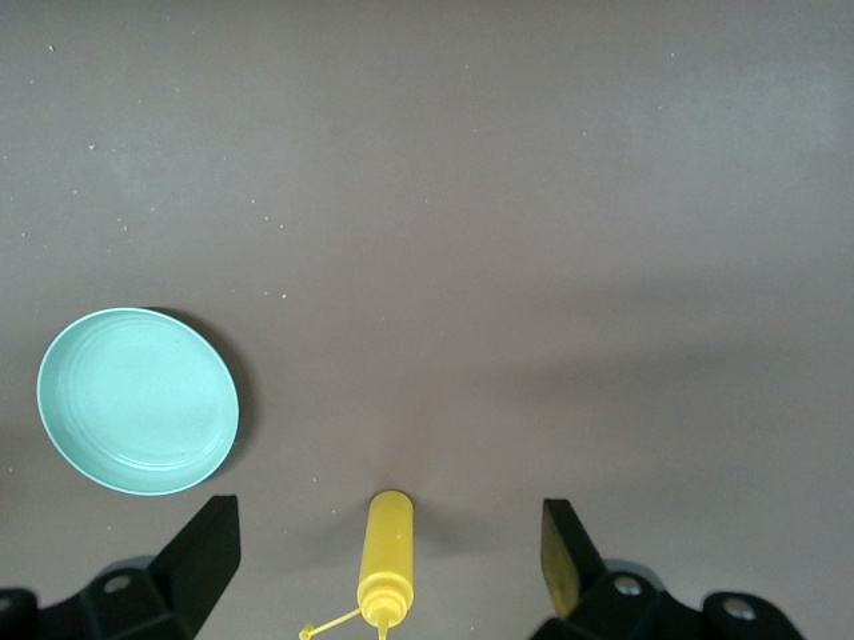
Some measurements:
(1) Image-space vertical direction of the yellow squeeze bottle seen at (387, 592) relative to the mint-green plate seen at (138, 396): up or down?
Solution: Down.
(2) To get the yellow squeeze bottle over to the mint-green plate seen at (138, 396), would it have to go right or left in the image?
Solution: Left.
(3) Is the mint-green plate seen at (138, 396) less than 16 centimetres in width? True or false?
Solution: False.
